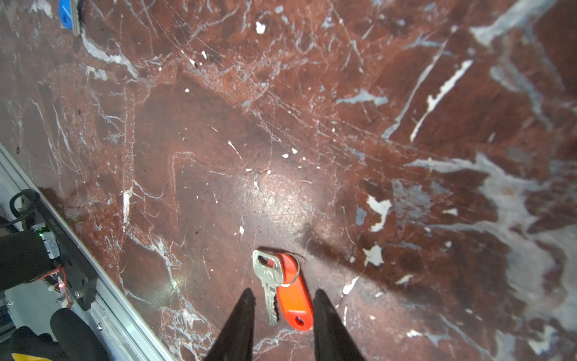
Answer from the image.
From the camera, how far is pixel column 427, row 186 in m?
Somewhere near 0.09 metres.
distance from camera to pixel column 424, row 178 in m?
Depth: 0.09 metres.
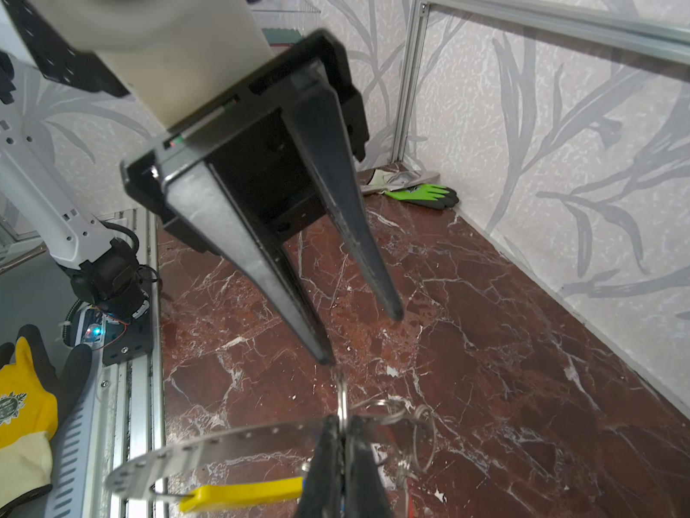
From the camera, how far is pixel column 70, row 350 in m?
Somewhere near 0.47 metres.
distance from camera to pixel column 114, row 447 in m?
Depth: 0.38 metres.
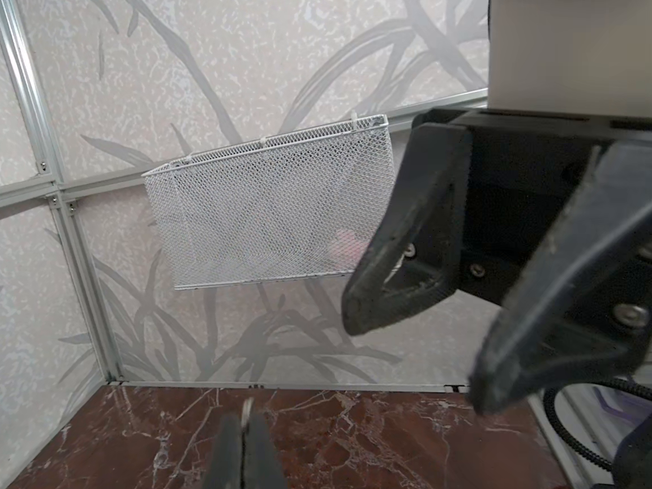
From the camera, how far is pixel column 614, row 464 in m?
Somewhere near 0.34 metres.
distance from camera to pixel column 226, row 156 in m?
Depth: 0.56 metres.
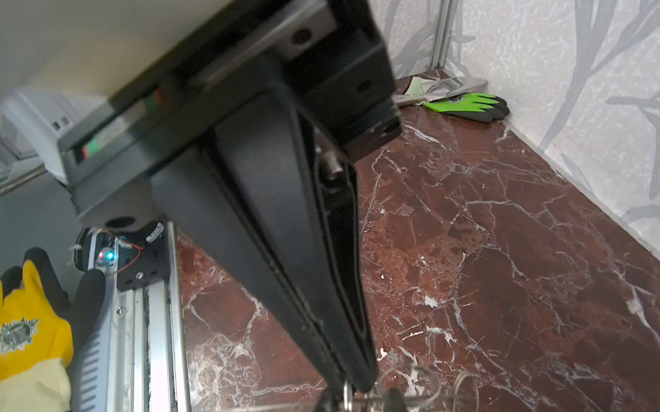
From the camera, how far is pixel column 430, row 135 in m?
Somewhere near 0.66 metres.
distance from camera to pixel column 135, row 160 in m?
Depth: 0.09 metres.
